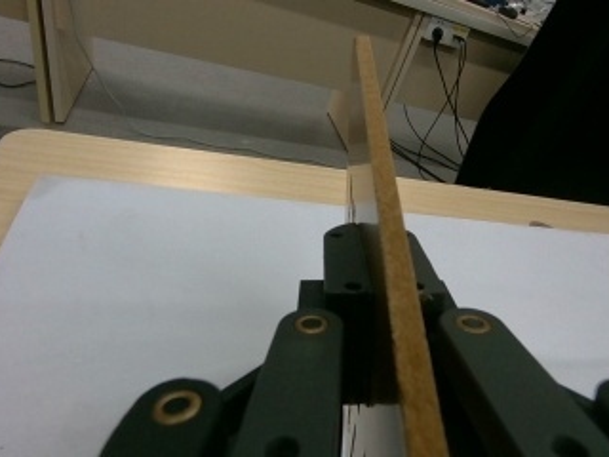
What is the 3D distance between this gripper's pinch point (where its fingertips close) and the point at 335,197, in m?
0.293

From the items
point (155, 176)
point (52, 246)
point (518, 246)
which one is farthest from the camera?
point (518, 246)

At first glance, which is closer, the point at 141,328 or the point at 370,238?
the point at 370,238

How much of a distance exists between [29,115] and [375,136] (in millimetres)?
1751

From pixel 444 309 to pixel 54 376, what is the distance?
187mm

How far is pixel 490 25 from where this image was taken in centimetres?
148.9

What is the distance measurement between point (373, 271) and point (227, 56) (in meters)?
1.538

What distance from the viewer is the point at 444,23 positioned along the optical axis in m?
1.493

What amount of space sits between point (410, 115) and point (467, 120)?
1.993 ft

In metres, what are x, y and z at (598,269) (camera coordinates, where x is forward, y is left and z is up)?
(0.399, -0.300, -0.042)

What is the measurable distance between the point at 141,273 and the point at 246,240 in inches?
2.90

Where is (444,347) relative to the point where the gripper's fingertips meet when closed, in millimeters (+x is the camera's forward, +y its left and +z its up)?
(-46, -6, -12)

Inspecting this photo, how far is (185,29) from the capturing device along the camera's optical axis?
138.0 cm

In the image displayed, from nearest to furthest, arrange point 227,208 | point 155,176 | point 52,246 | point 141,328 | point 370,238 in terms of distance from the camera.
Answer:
point 370,238 < point 141,328 < point 52,246 < point 227,208 < point 155,176

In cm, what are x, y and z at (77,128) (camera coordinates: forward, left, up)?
(154.3, 81.9, 36.2)

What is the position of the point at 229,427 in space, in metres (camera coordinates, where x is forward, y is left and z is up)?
(0.061, 0.011, -0.029)

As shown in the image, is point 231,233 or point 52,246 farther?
point 231,233

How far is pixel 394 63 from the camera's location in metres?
1.590

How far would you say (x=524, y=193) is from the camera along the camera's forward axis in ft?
4.970

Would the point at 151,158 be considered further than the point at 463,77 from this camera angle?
No

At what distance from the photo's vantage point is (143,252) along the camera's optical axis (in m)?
0.263

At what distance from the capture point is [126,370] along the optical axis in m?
0.202

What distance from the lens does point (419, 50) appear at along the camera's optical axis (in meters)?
1.557

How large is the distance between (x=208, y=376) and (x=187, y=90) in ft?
6.686

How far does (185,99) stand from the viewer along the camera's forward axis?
195.2 centimetres

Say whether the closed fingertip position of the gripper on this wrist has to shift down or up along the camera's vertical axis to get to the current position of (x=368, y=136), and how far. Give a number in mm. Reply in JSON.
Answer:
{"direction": "up", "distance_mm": 30}

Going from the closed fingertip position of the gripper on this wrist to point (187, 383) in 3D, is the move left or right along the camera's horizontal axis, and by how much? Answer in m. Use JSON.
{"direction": "left", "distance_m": 0.034}
